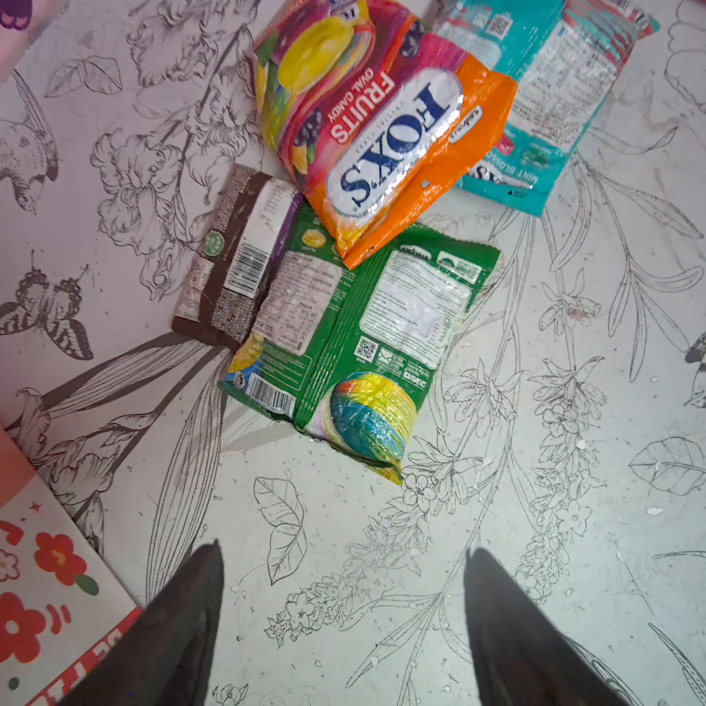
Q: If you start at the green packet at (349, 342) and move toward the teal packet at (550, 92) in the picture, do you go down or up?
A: up
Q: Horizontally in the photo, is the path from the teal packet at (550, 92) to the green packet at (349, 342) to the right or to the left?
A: left
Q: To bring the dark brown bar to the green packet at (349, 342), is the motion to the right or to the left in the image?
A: right
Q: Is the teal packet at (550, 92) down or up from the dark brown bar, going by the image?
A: up
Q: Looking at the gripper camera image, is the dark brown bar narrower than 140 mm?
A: yes
